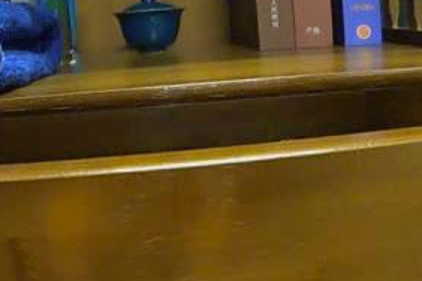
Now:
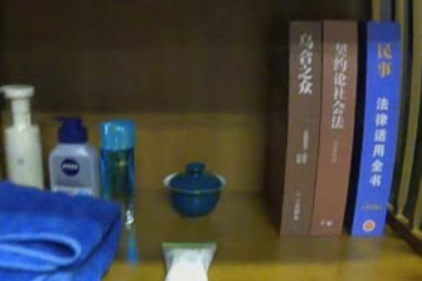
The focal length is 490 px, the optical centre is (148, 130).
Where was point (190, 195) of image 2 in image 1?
[145, 20]
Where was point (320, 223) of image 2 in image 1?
[306, 31]
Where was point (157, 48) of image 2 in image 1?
out of view
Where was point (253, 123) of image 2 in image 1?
out of view
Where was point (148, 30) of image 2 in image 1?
out of view
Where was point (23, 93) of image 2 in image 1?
out of view
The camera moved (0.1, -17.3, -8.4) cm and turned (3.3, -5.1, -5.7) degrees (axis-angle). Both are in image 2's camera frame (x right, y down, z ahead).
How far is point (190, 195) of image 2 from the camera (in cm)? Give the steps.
In image 1: (145, 20)
Lens distortion: too large to triangulate
Estimated depth ≈ 53.9 cm
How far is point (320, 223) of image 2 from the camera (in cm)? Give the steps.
In image 1: (306, 31)
Lens distortion: too large to triangulate
Estimated depth ≈ 48.6 cm
